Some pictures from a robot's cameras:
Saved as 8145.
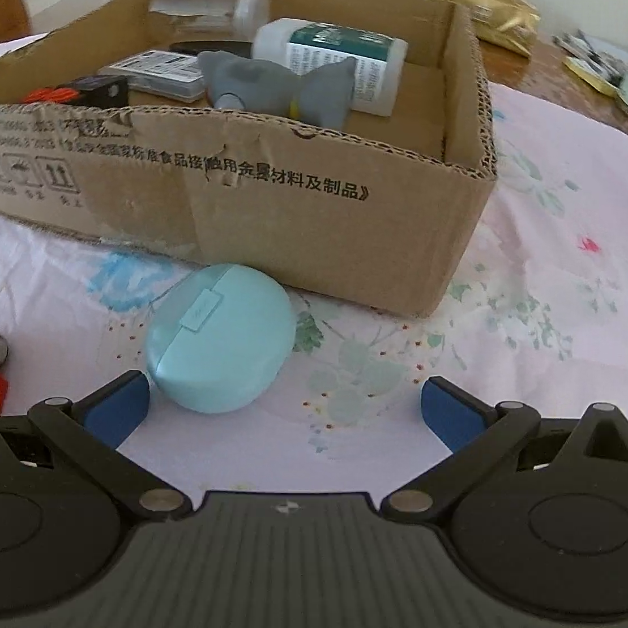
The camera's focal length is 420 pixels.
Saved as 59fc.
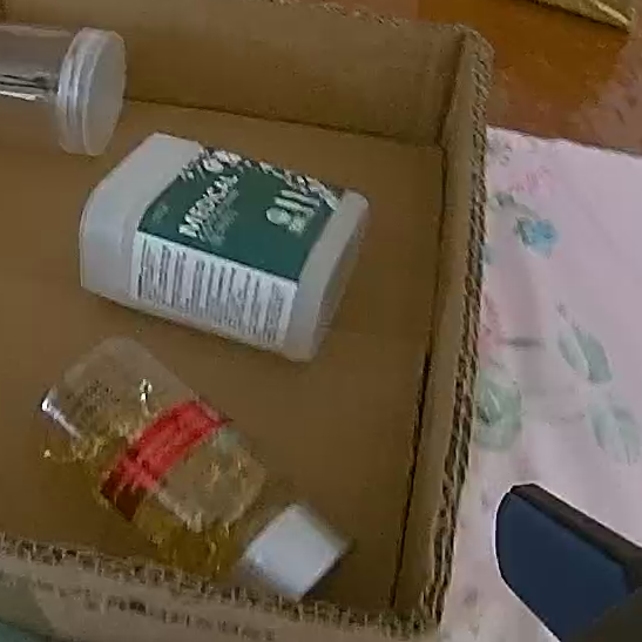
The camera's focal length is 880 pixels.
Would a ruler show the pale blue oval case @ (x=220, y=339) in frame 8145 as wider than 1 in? Yes.
